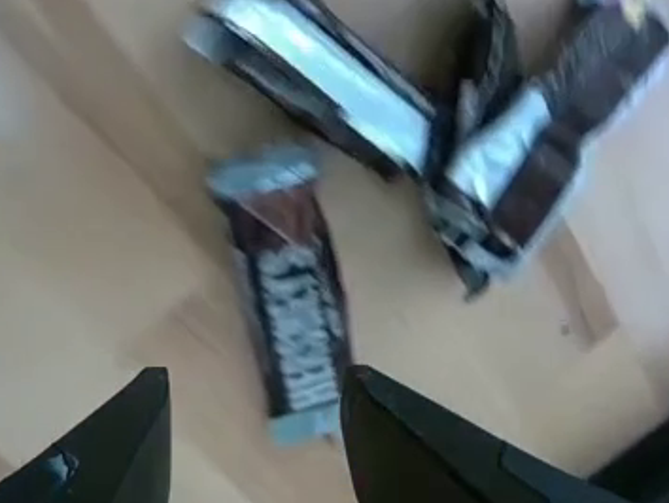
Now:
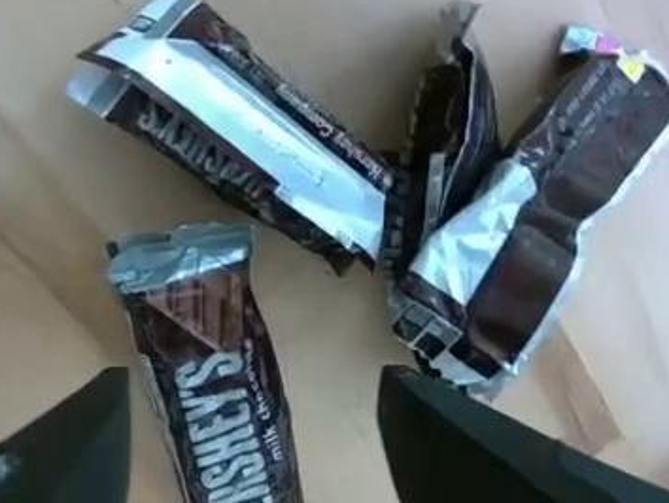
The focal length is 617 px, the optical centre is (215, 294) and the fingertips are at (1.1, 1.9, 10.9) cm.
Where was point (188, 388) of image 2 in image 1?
[267, 273]
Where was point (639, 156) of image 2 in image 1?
[636, 85]
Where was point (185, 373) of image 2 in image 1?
[266, 261]
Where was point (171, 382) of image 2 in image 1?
[254, 268]
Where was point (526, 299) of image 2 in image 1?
[537, 201]
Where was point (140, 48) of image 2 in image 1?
[243, 7]
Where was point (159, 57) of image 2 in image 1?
[257, 13]
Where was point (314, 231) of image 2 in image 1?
[370, 149]
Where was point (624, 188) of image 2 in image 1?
[621, 111]
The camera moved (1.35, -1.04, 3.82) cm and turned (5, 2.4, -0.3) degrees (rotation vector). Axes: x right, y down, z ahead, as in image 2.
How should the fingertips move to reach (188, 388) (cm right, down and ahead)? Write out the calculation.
Match in image 1: (267, 273)
Lens distortion: small
With the camera's turn undone = (267, 273) rotated by (-5, -2.4, 0.3) degrees = (241, 327)
Parallax in y = 327 − 388 = -61 px
Pixels from centre = 327 − 294 = 33 px
Depth = (focal length × move down − pixels from centre × move ahead) ÷ parallax = (617 × (-1.04) − 33 × 3.82) ÷ (-61) = (-641.68 − 126.06) ÷ (-61) = -767.74 ÷ (-61) = 12.6 cm
Right of the camera = (x − centre x) × depth ÷ focal length = (188 − 215) × 12.6 ÷ 617 = -0.6 cm
Down from the camera = (y − centre y) × depth ÷ focal length = (388 − 294) × 12.6 ÷ 617 = 1.9 cm
Offset = (right, down, depth) − fingertips = (-0.6, 1.9, 12.6) − (1.1, 1.9, 10.9) = (-1.7, 0.0, 1.7) cm
Is that point where the fingertips would close? no
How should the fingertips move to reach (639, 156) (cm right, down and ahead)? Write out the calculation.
Match in image 1: (636, 85)
Lens distortion: small
With the camera's turn undone = (636, 85) rotated by (-5, -2.4, 0.3) degrees = (590, 150)
Parallax in x = 590 − 639 = -49 px
Pixels from centre = 590 − 215 = 375 px
Depth = (focal length × move right − pixels from centre × move ahead) ÷ parallax = (617 × 1.35 − 375 × 3.82) ÷ (-49) = (832.95 − 1432.5) ÷ (-49) = -599.55 ÷ (-49) = 12.2 cm
Right of the camera = (x − centre x) × depth ÷ focal length = (639 − 215) × 12.2 ÷ 617 = 8.4 cm
Down from the camera = (y − centre y) × depth ÷ focal length = (156 − 294) × 12.2 ÷ 617 = -2.7 cm
Offset = (right, down, depth) − fingertips = (8.4, -2.7, 12.2) − (1.1, 1.9, 10.9) = (7.3, -4.6, 1.3) cm
Is that point where the fingertips would close? no
